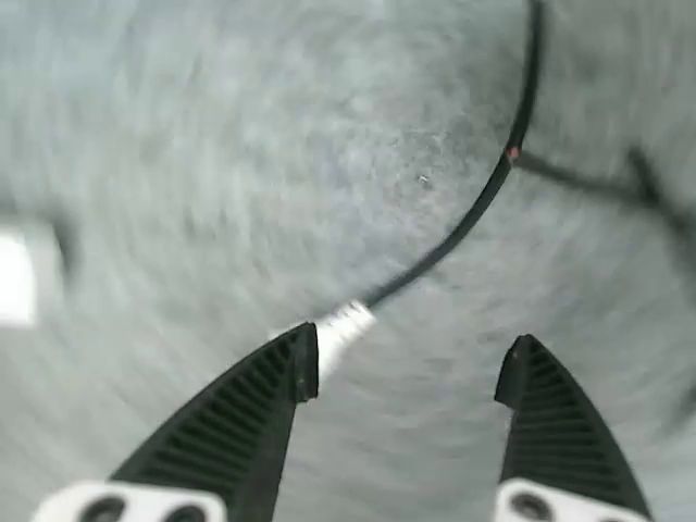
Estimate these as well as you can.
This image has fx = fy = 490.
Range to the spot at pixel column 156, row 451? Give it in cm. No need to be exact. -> The distance between the lens and the spot at pixel column 156, row 451 is 8 cm.
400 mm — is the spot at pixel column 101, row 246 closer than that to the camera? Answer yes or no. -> Yes
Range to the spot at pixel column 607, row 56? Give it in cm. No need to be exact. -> The z-distance from the camera to the spot at pixel column 607, row 56 is 17 cm.
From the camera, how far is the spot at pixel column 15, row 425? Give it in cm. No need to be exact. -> In camera coordinates, the spot at pixel column 15, row 425 has a depth of 22 cm.
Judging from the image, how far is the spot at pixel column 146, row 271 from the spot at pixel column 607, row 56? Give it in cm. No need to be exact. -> The distance from the spot at pixel column 146, row 271 to the spot at pixel column 607, row 56 is 19 cm.
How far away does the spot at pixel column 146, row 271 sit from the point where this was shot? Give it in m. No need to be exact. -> The distance between the lens and the spot at pixel column 146, row 271 is 0.20 m.
